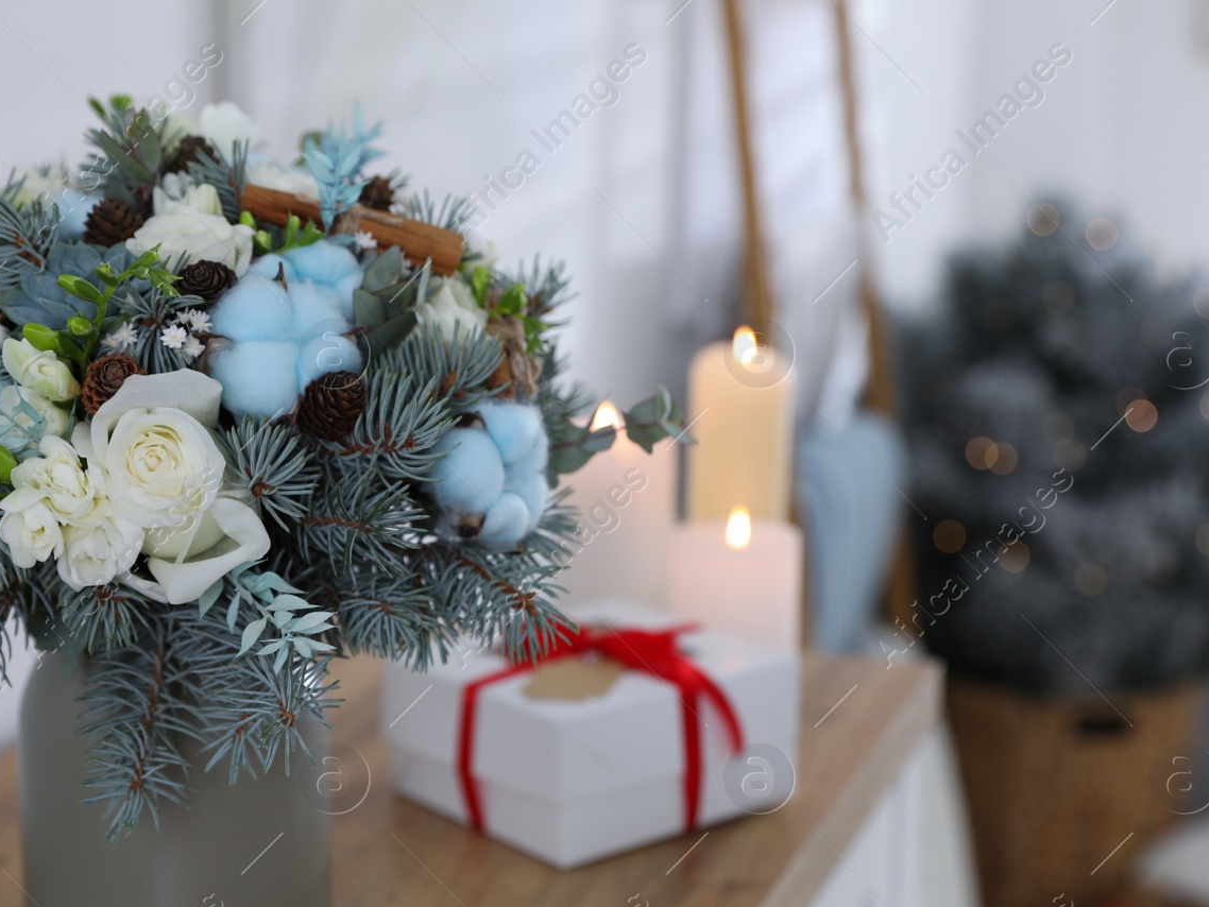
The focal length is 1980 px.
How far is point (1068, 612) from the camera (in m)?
1.991
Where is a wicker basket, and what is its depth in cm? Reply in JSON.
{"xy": [1062, 790], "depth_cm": 208.0}
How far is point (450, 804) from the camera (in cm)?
99.6
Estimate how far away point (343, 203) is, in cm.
77.6
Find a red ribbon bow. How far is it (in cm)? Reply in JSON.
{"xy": [629, 656], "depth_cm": 100.6}
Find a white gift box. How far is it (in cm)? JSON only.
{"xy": [597, 745], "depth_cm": 93.9}
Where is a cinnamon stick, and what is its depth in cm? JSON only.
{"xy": [369, 223], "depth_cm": 76.2}
